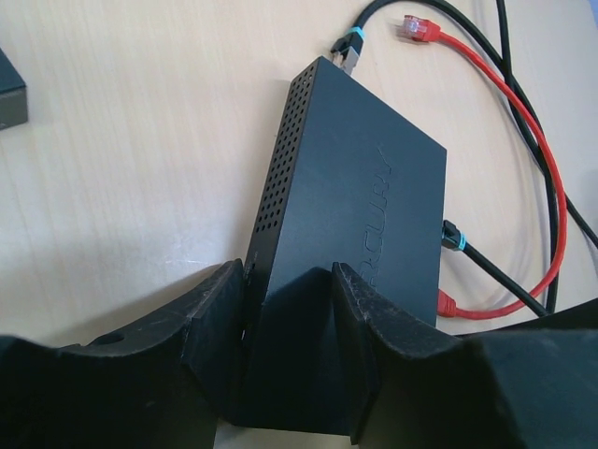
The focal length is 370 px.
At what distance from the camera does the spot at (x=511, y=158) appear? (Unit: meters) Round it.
0.33 m

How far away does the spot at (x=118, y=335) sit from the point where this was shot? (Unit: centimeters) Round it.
8 cm

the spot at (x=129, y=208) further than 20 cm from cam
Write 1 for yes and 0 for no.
0

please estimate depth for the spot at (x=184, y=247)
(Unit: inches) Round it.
6 in

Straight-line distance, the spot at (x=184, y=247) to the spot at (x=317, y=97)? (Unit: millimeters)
86 mm

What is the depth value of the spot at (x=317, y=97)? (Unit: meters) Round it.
0.16 m

